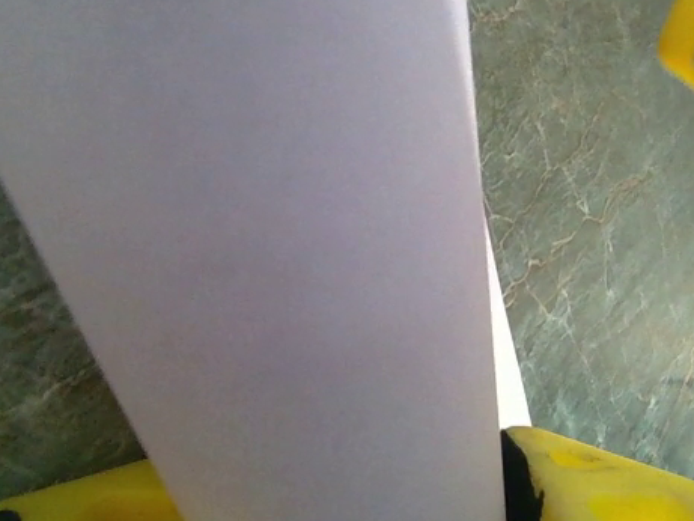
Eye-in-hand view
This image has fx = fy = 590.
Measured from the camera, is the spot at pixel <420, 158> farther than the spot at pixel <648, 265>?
no
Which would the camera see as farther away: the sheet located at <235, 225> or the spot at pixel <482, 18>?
the spot at pixel <482, 18>
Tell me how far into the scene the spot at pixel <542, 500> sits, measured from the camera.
about 70 millimetres
